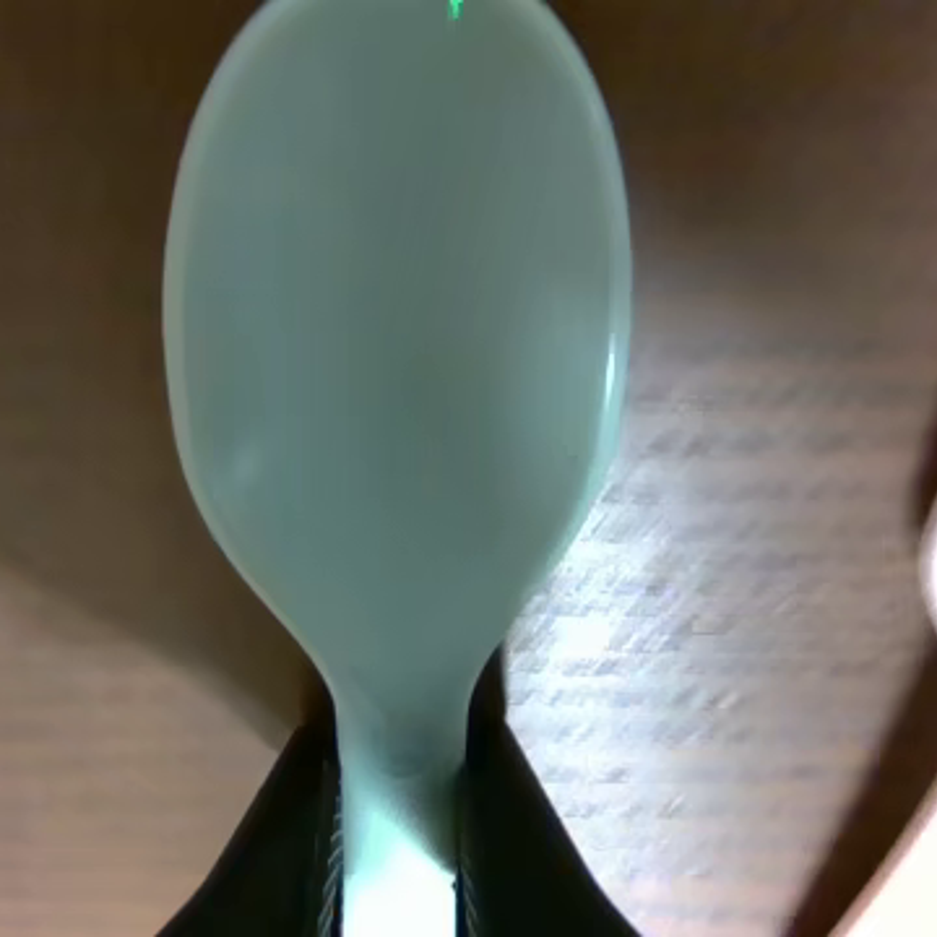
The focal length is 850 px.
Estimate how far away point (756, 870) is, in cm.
11.1
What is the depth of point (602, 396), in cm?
6.5
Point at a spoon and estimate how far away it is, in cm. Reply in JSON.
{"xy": [399, 277], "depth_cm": 5.7}
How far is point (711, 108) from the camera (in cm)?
5.8
